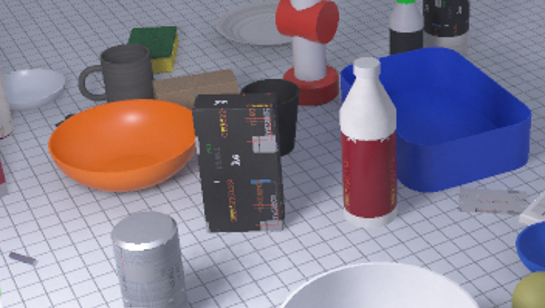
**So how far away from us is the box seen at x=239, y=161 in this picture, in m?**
1.18 m.

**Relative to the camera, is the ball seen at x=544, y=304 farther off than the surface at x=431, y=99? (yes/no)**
No.

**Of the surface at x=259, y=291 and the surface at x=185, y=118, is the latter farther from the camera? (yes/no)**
Yes.

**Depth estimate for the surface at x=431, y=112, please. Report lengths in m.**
1.45 m.

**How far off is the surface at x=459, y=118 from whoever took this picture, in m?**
1.42 m.

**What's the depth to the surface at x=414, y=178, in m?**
1.27 m.

